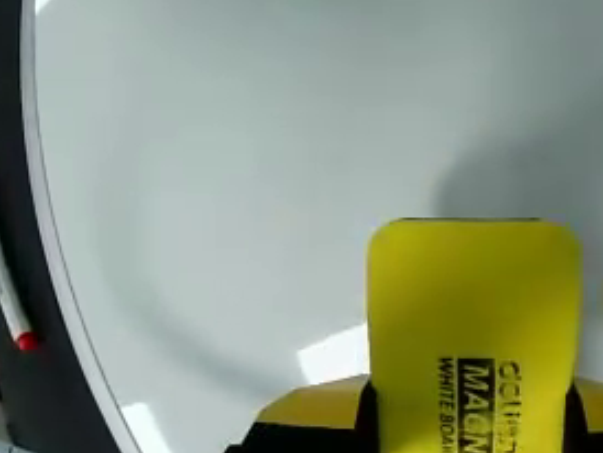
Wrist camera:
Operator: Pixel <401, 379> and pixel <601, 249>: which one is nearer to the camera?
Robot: Pixel <401, 379>
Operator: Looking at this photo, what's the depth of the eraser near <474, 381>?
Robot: 8.9 centimeters
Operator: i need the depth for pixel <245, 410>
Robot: 18.9 centimeters
